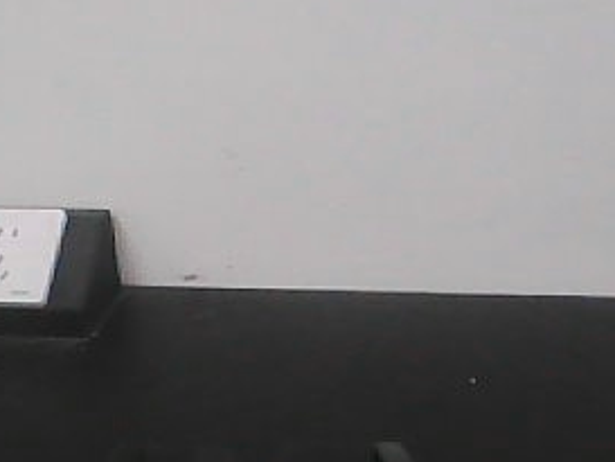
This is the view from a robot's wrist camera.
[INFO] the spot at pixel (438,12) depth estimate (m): 0.77
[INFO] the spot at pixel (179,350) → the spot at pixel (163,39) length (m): 0.23
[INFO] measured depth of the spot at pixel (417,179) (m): 0.82
